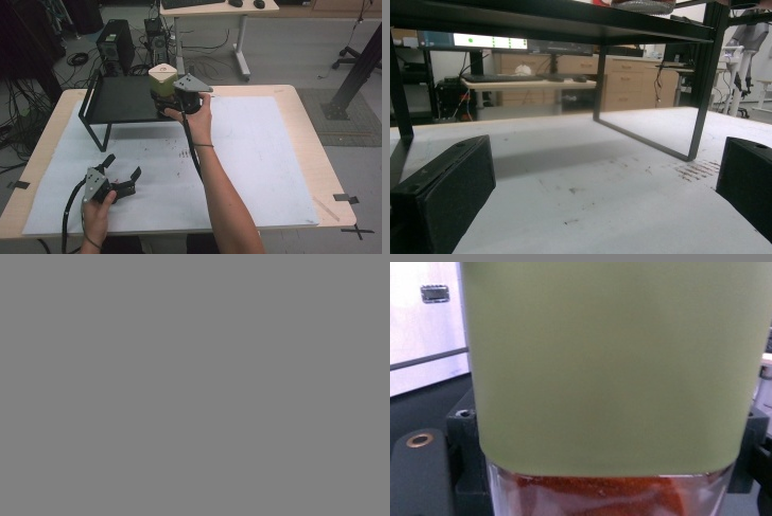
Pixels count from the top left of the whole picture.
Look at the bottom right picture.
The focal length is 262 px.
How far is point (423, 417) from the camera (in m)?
0.229
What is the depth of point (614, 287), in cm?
4.8
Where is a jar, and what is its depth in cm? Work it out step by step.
Pixel: (614, 348)
Edges: (472, 371), (757, 371)
Size in pixels = 757 - 472 = 285 px
True size ≈ 6.1 cm
Depth = focal length · true size / size in pixels = 262 · 6.1 / 285 = 5.6 cm
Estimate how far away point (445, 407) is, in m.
0.246
